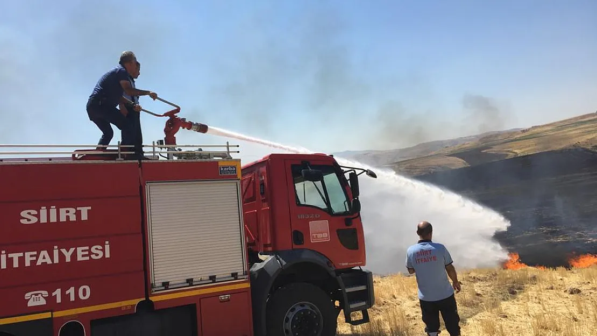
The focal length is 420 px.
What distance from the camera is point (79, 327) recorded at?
199 inches

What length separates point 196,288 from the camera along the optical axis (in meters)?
5.65

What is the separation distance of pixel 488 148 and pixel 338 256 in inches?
1839

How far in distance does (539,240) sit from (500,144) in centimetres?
1961

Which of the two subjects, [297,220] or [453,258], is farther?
[453,258]

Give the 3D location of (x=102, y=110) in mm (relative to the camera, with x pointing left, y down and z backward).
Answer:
(2958, -868, -6312)

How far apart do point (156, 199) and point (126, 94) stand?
6.12 ft

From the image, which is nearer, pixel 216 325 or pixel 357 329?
pixel 216 325

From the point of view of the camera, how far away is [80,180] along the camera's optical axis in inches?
205

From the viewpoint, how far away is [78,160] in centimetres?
537

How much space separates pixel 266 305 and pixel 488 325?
13.3ft

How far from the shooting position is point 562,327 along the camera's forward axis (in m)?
7.14

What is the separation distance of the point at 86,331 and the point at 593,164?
140 feet

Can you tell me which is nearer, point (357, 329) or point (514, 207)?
point (357, 329)

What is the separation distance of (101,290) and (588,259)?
2558 centimetres

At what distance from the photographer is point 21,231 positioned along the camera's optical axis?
189 inches

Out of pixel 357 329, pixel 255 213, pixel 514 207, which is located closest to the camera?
pixel 255 213

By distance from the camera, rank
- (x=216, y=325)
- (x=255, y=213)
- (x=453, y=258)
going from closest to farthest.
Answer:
(x=216, y=325) → (x=255, y=213) → (x=453, y=258)

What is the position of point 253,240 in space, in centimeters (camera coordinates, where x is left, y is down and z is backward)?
(75, 122, -700)

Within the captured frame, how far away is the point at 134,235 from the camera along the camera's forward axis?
5.38 meters

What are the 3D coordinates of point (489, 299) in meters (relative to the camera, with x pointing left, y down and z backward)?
(-4.54, 3.14, -9.96)

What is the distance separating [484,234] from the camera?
2655 cm

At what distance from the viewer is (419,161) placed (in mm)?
51969
